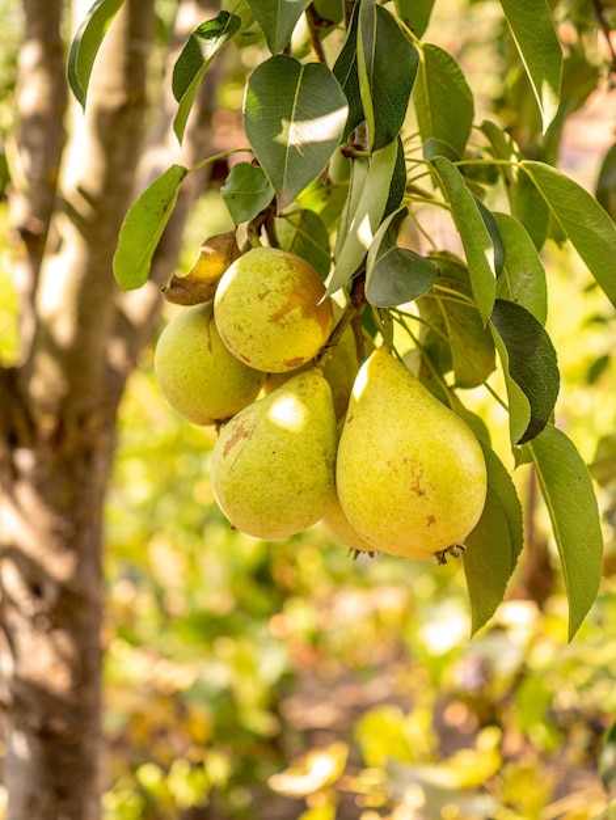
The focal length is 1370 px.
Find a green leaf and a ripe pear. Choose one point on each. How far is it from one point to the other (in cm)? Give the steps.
Green leaf: at (572, 519), depth: about 61.6 cm
Ripe pear: at (408, 465), depth: about 57.8 cm
Difference across the image: about 8.1 cm
Depth difference = 61.6 - 57.8 = 3.8 cm
Total distance = sqrt(difference across the image^2 + depth difference^2) = sqrt(8.1^2 + 3.8^2) = 8.9 cm
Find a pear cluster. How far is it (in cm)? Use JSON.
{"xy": [317, 417], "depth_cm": 61.6}
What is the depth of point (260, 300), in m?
0.605
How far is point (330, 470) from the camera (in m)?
0.617
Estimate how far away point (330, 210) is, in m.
0.761
